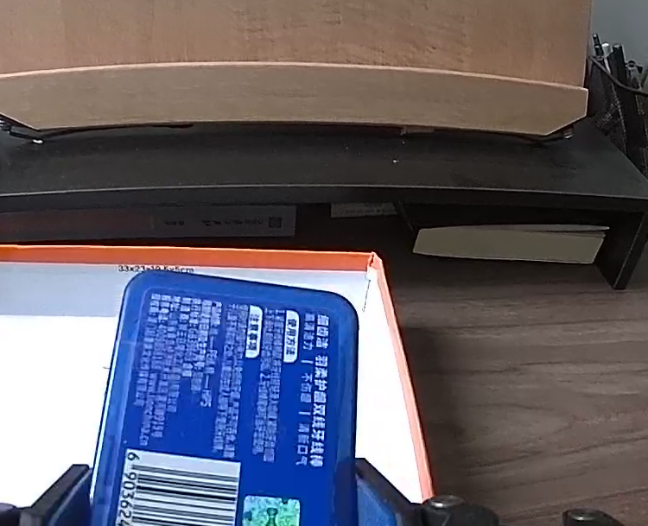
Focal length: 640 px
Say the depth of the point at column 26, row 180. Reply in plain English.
12.8 in from the camera.

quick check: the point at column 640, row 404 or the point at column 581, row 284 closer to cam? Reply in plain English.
The point at column 640, row 404 is in front.

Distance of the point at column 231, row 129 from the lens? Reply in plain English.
It's roughly 14.9 in from the lens.

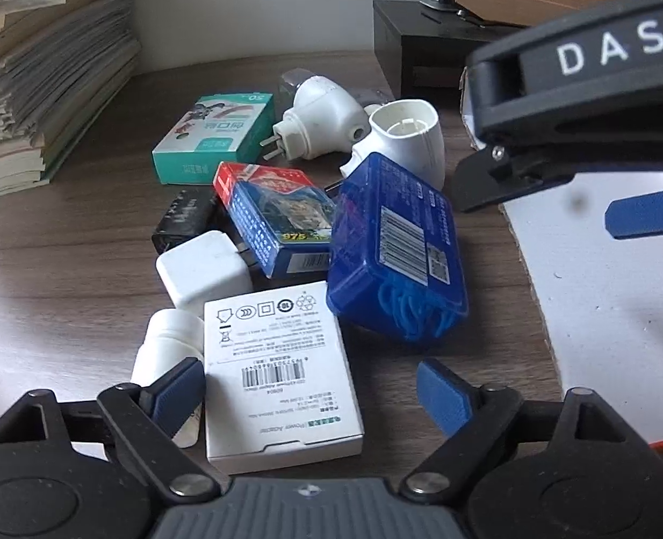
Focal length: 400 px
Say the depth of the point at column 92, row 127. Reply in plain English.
15.3 in from the camera.

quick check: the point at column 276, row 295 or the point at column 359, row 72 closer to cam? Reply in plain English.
The point at column 276, row 295 is in front.

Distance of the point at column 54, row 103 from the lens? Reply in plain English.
It's roughly 11.9 in from the lens.

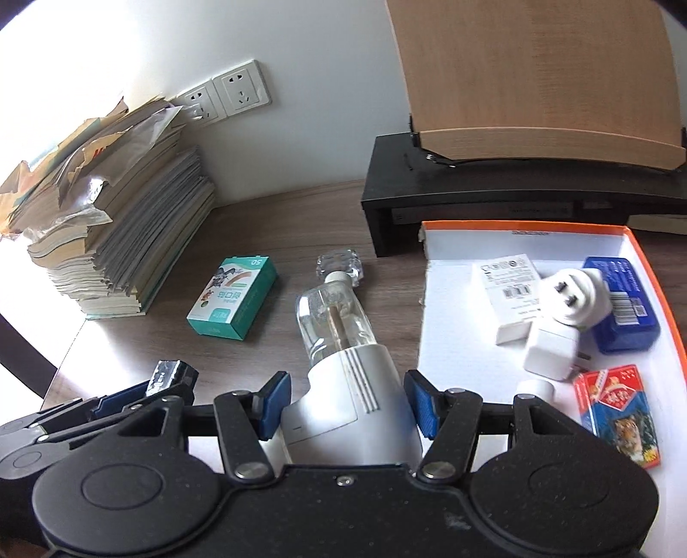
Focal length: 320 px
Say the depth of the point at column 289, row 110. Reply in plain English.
17.6 in from the camera.

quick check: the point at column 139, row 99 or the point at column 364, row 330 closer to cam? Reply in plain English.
The point at column 364, row 330 is in front.

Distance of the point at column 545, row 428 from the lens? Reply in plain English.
It's roughly 2.9 in from the lens.

